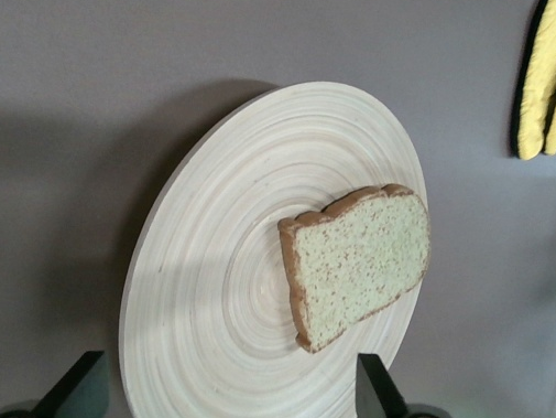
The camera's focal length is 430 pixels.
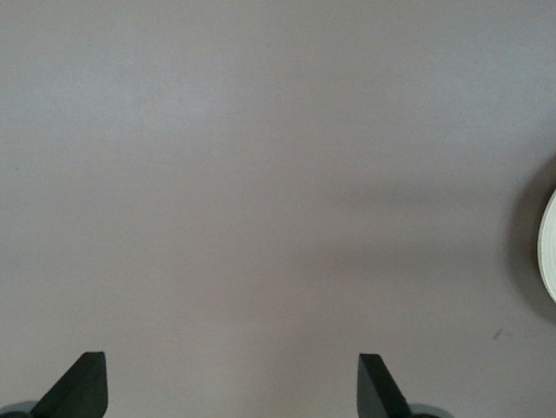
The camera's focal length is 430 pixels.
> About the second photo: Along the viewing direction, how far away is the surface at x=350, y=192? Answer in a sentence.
I'd estimate 0.610 metres.
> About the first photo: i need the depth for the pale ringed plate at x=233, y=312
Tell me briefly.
Around 0.310 metres.
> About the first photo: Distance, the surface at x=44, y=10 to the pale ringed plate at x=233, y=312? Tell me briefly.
~0.219 metres
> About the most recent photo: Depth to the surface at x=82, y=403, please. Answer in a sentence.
I'd estimate 0.127 metres.
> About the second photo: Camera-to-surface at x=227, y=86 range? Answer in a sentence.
It's roughly 0.583 metres from the lens.
